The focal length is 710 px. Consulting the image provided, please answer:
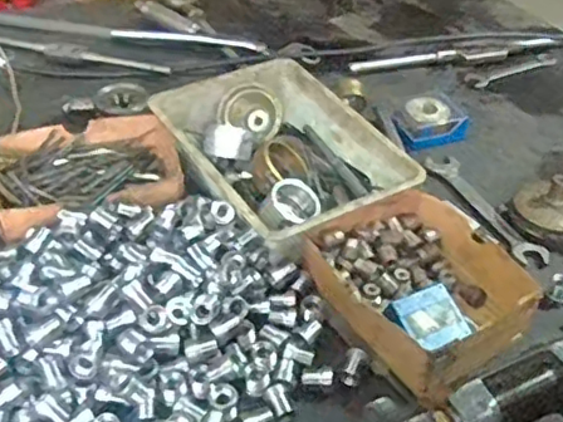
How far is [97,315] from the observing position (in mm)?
543

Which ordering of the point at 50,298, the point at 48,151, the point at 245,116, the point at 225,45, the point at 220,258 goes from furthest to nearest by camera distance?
the point at 225,45 → the point at 245,116 → the point at 48,151 → the point at 220,258 → the point at 50,298

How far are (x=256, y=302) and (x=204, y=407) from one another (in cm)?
10.8

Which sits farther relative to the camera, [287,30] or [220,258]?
[287,30]

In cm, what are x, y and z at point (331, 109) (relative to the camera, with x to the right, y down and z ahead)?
(5.2, -10.6, 74.0)

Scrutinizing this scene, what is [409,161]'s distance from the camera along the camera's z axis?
656 mm

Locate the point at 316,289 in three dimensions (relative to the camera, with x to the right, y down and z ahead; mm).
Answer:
(30, 68, 616)

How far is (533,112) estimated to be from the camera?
870 millimetres

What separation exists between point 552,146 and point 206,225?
0.431m

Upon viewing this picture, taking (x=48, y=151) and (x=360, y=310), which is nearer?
(x=360, y=310)

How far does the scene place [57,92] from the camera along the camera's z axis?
2.803 ft

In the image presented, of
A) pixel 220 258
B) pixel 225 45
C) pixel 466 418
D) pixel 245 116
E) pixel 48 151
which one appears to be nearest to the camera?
pixel 466 418

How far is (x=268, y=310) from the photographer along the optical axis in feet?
1.915

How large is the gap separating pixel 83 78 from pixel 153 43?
11.4 centimetres

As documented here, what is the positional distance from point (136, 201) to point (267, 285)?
0.473ft

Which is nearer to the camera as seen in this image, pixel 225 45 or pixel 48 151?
pixel 48 151

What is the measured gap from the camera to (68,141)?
70.6 centimetres

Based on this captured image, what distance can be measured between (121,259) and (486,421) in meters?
0.338

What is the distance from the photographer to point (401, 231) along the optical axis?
0.643 meters

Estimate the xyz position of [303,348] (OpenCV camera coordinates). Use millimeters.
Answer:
(17, 108, 555)

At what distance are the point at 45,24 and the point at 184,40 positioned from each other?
203 mm

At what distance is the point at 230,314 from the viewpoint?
0.568 metres

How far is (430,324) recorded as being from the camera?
555 mm
